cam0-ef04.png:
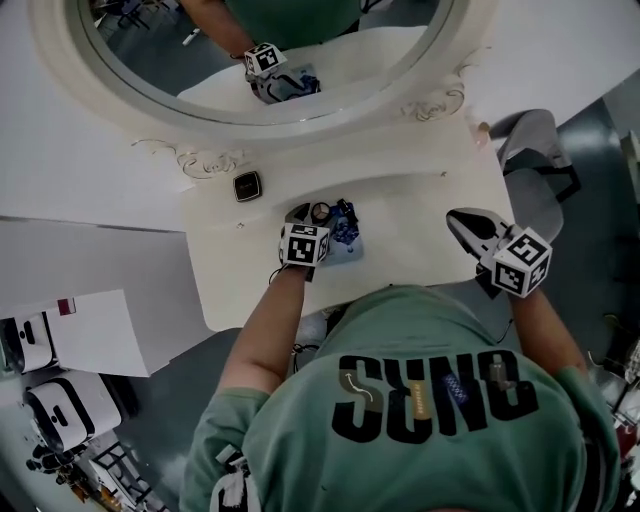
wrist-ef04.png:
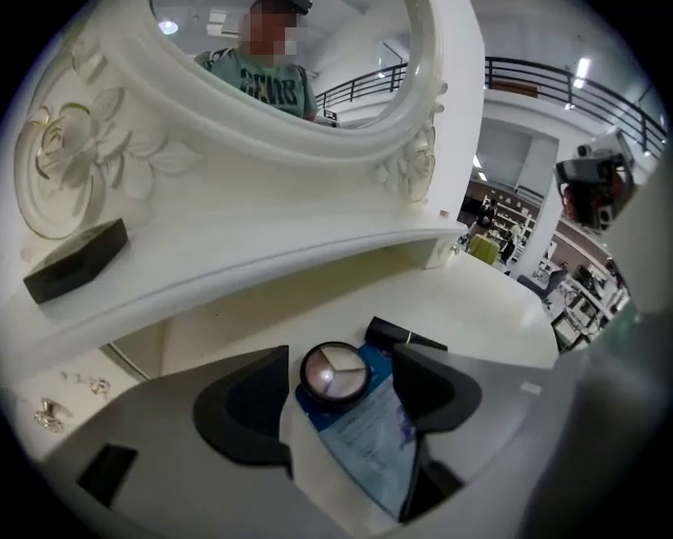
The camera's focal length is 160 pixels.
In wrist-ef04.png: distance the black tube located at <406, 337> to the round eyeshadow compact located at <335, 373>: 0.068m
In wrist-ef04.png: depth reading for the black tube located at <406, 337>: 0.127m
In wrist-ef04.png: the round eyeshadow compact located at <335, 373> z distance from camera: 0.101m
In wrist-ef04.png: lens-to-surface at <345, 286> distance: 0.214m
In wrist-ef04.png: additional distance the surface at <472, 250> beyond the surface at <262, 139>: 2.797m
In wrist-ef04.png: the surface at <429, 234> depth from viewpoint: 0.188m
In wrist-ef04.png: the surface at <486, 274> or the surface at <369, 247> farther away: The surface at <486, 274>
